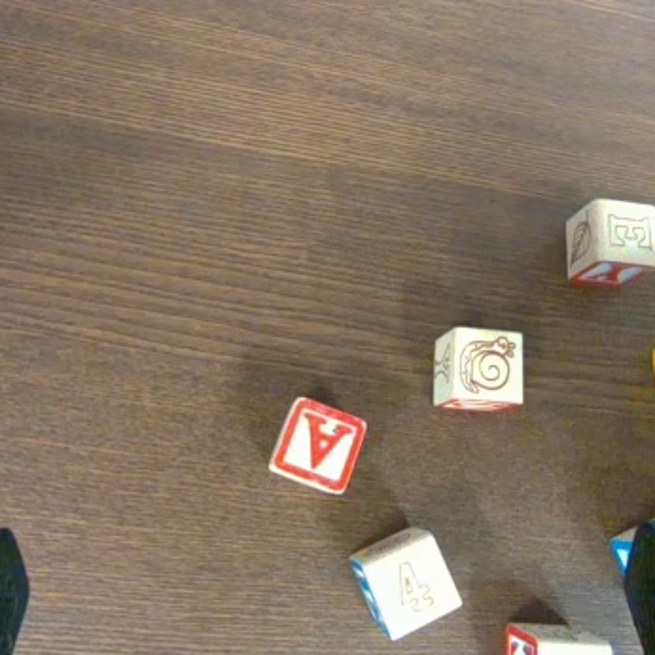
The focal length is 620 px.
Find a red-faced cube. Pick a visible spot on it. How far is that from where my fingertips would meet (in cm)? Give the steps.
Where the fingertips would meet: at (323, 559), depth: about 9.5 cm
Red-faced cube: at (315, 455), depth: about 24.1 cm
Ahead = object depth - fingertip depth = 24.1 - 9.5 = 14.6 cm
Right of the fingertips: about -0.5 cm
Down from the fingertips: about 1.1 cm
Distance = sqrt(ahead^2 + right^2 + down^2) = sqrt(14.6^2 + (-0.5)^2 + 1.1^2) = 14.6 cm
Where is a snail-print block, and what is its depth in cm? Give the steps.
Location: (477, 353)
Edges: (434, 369), (521, 369)
Apparent size = 521 - 434 = 87 px
Real size: about 3.7 cm
Depth = focal length * real size / apparent size = 620 * 3.7 / 87 = 26.4 cm
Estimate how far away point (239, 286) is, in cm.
28.6
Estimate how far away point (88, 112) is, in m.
0.297
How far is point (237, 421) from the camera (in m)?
0.271
